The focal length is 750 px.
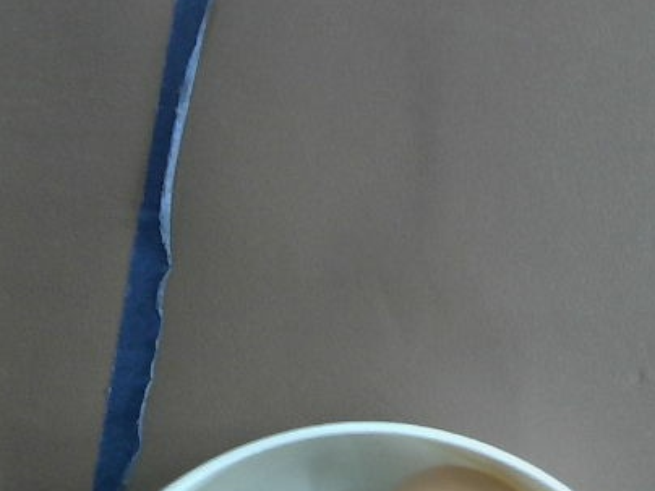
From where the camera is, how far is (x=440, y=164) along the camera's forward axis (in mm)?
181

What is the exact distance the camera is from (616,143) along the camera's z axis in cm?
17.9

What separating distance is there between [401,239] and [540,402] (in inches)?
2.03

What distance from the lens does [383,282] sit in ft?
0.599

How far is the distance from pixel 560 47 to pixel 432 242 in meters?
0.056

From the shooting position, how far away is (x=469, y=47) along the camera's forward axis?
0.593 feet

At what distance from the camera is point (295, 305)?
0.603 ft

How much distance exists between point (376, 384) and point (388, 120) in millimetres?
64

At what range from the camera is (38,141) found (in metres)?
0.187

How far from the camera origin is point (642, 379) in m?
0.179

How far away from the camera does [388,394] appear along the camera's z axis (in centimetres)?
18.3

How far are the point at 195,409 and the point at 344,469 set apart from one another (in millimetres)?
40

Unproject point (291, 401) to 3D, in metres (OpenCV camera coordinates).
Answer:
(-0.009, 0.038, 0.184)

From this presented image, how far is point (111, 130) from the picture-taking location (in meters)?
0.186

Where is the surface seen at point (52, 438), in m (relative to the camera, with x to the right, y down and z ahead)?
(-0.067, 0.047, 0.187)

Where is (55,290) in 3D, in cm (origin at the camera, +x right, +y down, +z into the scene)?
(-6.6, 1.1, 18.7)

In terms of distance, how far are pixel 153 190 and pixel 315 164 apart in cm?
4.0

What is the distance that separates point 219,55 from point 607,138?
9.6cm
